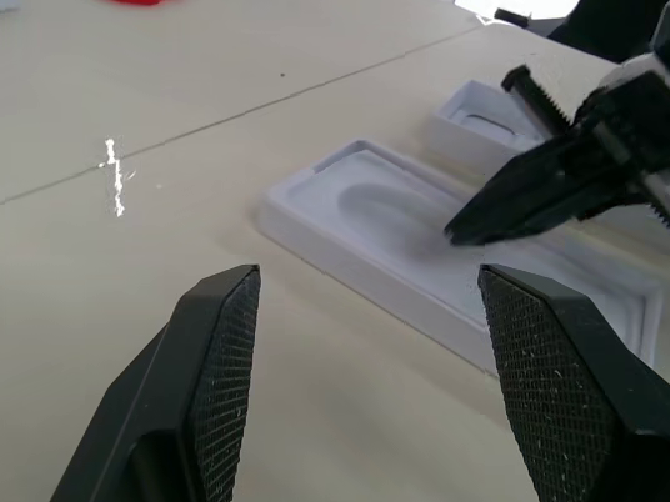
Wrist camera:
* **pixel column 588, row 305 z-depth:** 7.7 cm
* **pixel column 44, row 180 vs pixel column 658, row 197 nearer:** pixel column 658, row 197
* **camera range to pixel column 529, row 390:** 8.1 cm
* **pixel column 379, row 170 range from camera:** 28.3 cm
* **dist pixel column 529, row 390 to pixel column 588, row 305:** 1.7 cm
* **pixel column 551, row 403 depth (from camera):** 7.3 cm
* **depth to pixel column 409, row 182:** 27.8 cm
